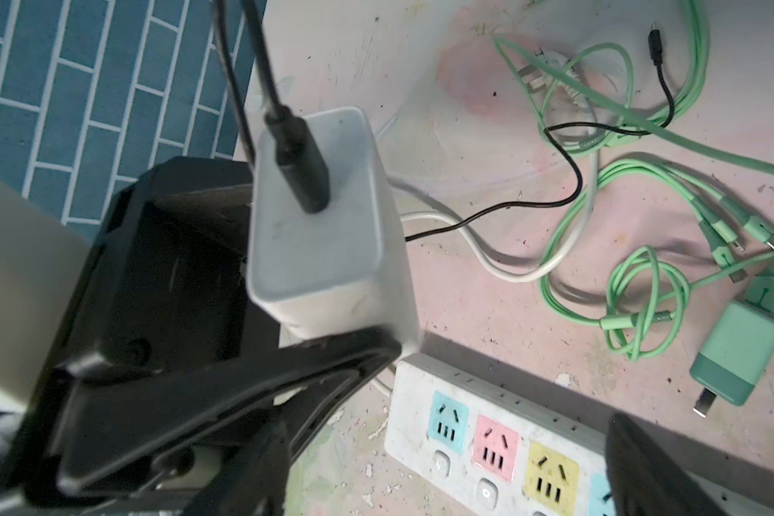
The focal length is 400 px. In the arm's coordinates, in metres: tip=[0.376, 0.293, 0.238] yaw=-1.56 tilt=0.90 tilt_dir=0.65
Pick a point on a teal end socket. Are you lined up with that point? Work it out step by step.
Teal end socket: at (727, 368)
Going straight down, the gripper lands at: (621, 353)
Offset right in the picture: about 0.053 m
Offset up in the picture: about -0.004 m
Picture right, in the arm's axes = (cos(yaw), sin(yaw)) = (cos(-1.56), sin(-1.56)) = (0.011, -1.000)
Picture up, in the arm's axes = (-sin(yaw), cos(yaw)) = (1.000, 0.011)
Move = offset right * picture right + offset up * picture up = 0.053 * (0.011, -1.000) + (-0.004) * (1.000, 0.011) = (-0.003, -0.053) m
Target = tip + move = (0.376, 0.293) + (-0.003, -0.053) = (0.373, 0.240) m
Length of the move = sqrt((-0.003)^2 + (-0.053)^2) = 0.053 m
Lined up (within 0.02 m)? 0.053 >= 0.02, so no
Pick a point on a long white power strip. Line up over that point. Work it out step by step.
Long white power strip: at (504, 454)
Going straight down, the gripper lands at: (621, 353)
Offset right in the picture: about -0.085 m
Offset up in the picture: about -0.070 m
Picture right, in the arm's axes = (cos(yaw), sin(yaw)) = (cos(-1.56), sin(-1.56)) = (0.011, -1.000)
Picture up, in the arm's axes = (-sin(yaw), cos(yaw)) = (1.000, 0.011)
Move = offset right * picture right + offset up * picture up = -0.085 * (0.011, -1.000) + (-0.070) * (1.000, 0.011) = (-0.071, 0.084) m
Target = tip + move = (0.376, 0.293) + (-0.071, 0.084) = (0.305, 0.377) m
Length of the move = sqrt((-0.071)^2 + 0.084^2) = 0.110 m
Lined up to begin with (within 0.02 m)? 0.110 >= 0.02, so no
